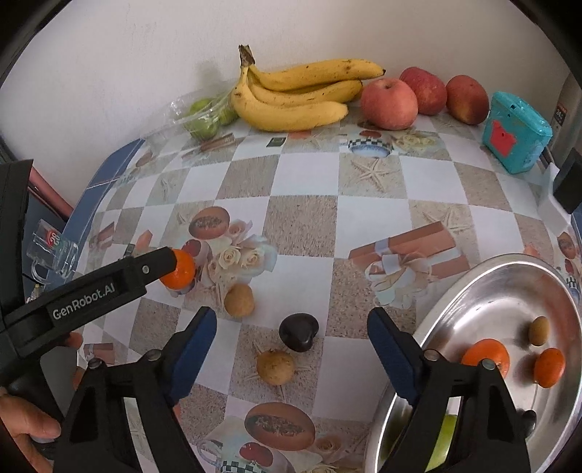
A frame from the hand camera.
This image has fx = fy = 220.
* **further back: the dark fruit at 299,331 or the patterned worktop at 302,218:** The patterned worktop.
